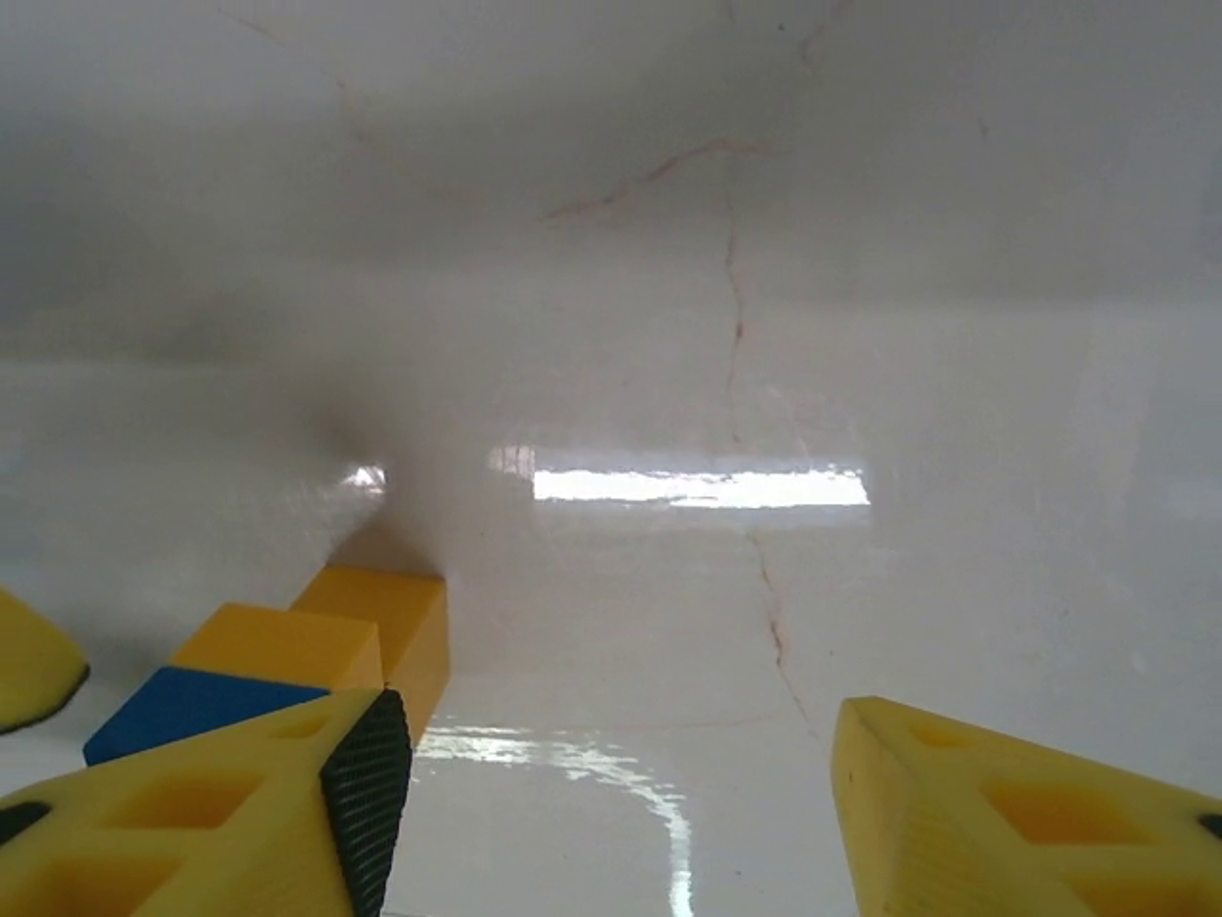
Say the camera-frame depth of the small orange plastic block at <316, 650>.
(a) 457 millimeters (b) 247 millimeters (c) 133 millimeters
c
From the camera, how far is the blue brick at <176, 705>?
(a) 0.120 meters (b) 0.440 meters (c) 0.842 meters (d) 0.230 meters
a
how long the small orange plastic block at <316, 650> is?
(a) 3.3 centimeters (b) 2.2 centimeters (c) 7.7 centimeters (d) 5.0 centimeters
a
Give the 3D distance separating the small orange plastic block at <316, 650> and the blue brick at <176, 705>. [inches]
0.9 inches
